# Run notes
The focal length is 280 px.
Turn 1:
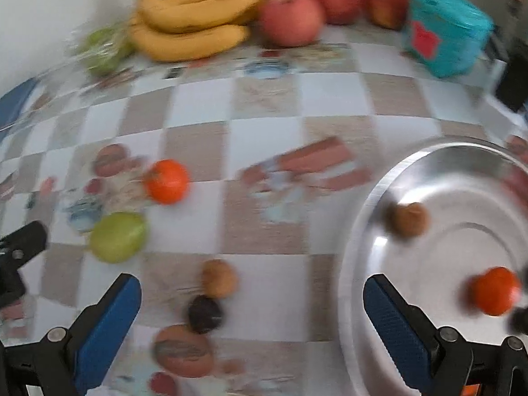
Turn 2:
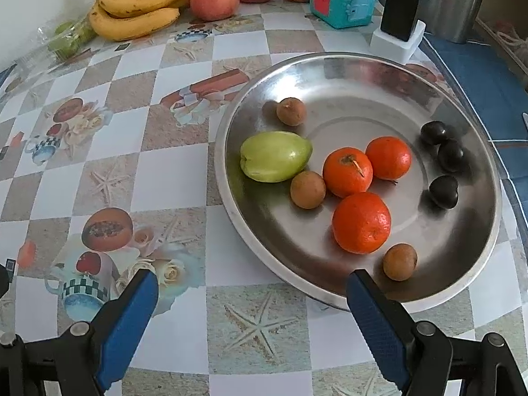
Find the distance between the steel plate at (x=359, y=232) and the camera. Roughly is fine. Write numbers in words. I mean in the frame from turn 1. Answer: sixteen centimetres
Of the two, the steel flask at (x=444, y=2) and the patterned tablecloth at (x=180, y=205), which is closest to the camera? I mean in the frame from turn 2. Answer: the patterned tablecloth
